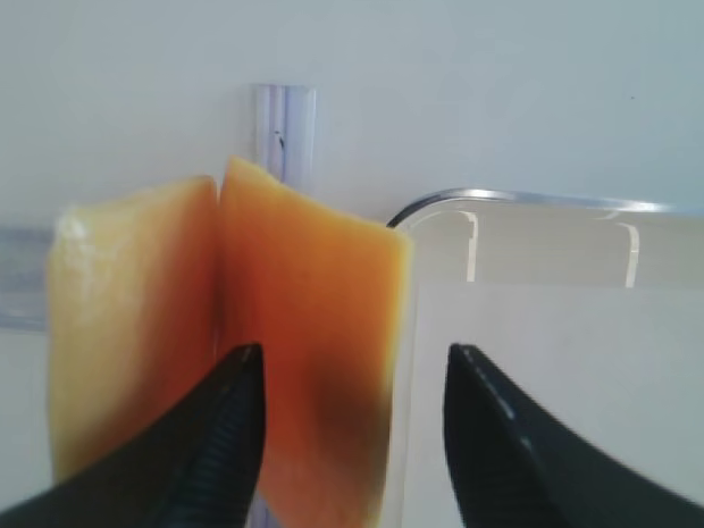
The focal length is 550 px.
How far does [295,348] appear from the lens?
12.4 cm

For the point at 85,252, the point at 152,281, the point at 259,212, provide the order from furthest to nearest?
the point at 259,212 > the point at 152,281 > the point at 85,252

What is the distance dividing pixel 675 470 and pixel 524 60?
157 mm

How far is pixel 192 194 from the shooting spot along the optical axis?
0.449 ft

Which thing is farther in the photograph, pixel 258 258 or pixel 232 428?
pixel 258 258

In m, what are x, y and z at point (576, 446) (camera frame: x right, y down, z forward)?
(0.031, 0.026, 0.080)

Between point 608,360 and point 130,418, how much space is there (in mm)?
159

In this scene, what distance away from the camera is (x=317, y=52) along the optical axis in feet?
0.54

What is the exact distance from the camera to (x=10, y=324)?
191 mm

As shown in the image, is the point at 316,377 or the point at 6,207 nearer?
the point at 316,377

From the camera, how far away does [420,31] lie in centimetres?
16.4

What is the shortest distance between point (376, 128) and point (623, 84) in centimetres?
7.6

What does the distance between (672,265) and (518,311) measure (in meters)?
0.05

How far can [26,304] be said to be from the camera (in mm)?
189

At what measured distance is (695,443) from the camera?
205 millimetres

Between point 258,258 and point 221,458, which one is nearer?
point 221,458

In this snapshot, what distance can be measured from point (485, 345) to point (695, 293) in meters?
0.07

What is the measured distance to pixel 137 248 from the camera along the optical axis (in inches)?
3.92

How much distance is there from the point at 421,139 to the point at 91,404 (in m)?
0.12

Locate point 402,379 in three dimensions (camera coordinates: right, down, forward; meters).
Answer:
(0.018, 0.041, 0.199)

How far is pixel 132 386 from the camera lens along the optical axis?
0.336ft

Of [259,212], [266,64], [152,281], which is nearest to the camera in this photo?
[152,281]

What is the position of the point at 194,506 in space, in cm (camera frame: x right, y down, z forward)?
(-2.0, 3.1, 7.3)
